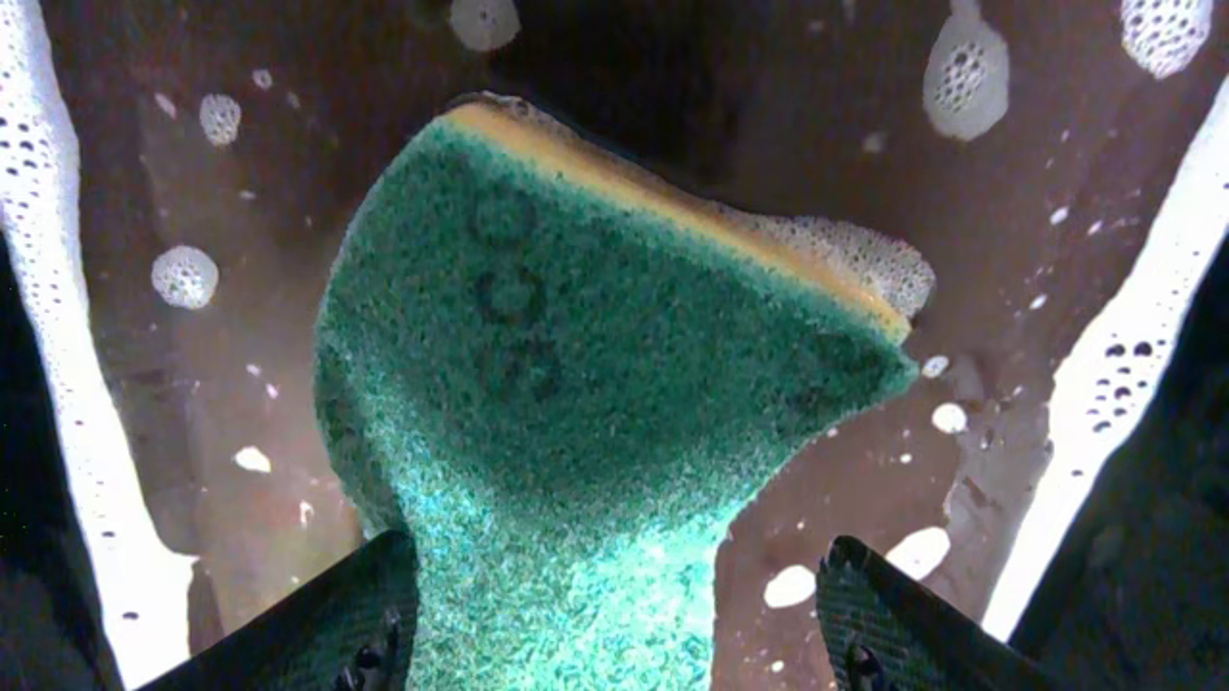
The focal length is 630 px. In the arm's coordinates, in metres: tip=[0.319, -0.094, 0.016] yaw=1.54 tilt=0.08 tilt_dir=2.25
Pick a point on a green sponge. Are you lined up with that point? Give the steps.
Green sponge: at (590, 356)
Spot straight below the gripper: (614, 567)
Offset right in the picture ≈ -0.003 m
Offset up in the picture ≈ 0.038 m
Picture right, in the arm's axes = (cos(yaw), sin(yaw)) = (cos(1.54), sin(1.54)) = (0.031, 1.000)
Picture up, in the arm's axes = (-sin(yaw), cos(yaw)) = (-1.000, 0.031)
Move = offset right × picture right + offset up × picture up = -0.003 × (0.031, 1.000) + 0.038 × (-1.000, 0.031) = (-0.038, -0.002) m
New position = tip + move = (0.319, -0.094) + (-0.038, -0.002) = (0.281, -0.096) m
Length of the move = √((-0.038)² + (-0.002)²) = 0.038 m
Lined up (within 0.02 m)? 0.038 ≥ 0.02, so no
